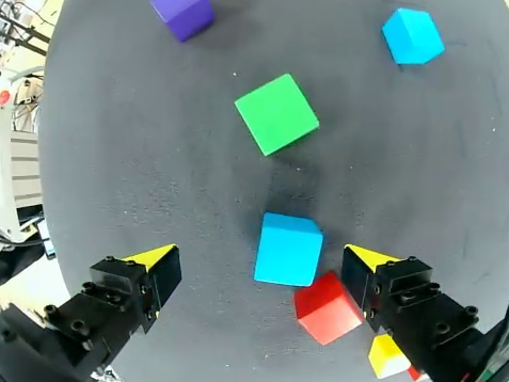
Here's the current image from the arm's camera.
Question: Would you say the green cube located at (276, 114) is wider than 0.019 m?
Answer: yes

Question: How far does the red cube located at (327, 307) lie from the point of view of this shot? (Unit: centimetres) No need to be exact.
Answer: 10 cm

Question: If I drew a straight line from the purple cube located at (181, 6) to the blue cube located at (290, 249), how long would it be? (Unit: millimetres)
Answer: 148 mm

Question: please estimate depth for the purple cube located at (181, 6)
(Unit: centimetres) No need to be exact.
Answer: 10 cm

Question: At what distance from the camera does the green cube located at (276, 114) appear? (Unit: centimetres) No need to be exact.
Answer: 10 cm

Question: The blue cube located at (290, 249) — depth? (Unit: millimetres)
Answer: 99 mm

